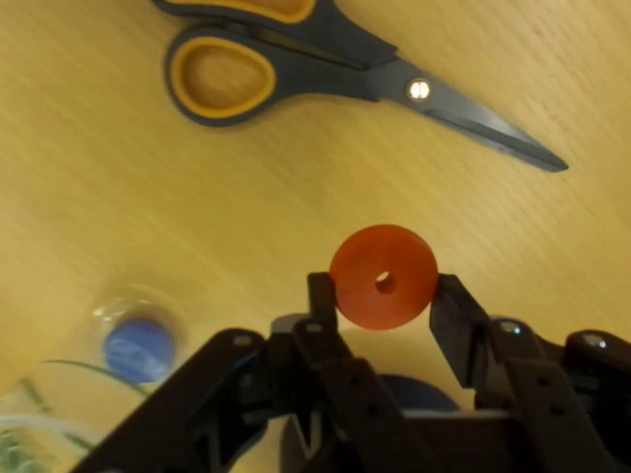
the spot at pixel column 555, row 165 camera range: 228 millimetres
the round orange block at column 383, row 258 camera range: 160 millimetres
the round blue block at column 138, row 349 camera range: 249 millimetres
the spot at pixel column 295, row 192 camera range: 234 millimetres
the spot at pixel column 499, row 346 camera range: 119 millimetres
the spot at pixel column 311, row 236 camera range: 244 millimetres
